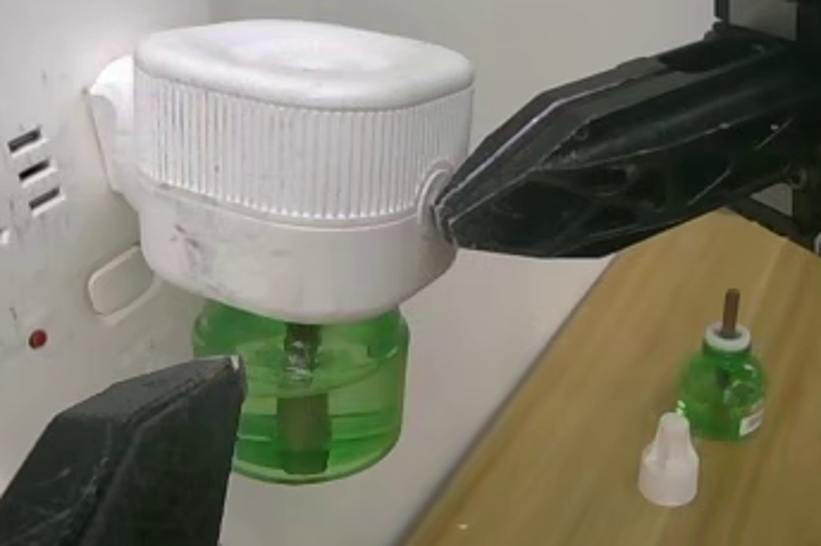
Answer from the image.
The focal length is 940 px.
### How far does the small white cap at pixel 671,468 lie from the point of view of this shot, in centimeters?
approx. 42.5 cm

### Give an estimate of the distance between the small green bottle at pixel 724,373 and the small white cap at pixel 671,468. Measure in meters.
approx. 0.056 m

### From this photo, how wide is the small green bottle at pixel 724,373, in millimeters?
approx. 35 mm

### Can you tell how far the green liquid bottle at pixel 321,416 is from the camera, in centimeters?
approx. 17.4 cm

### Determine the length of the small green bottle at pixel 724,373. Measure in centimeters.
approx. 6.0 cm

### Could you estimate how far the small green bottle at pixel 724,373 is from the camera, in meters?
approx. 0.448 m

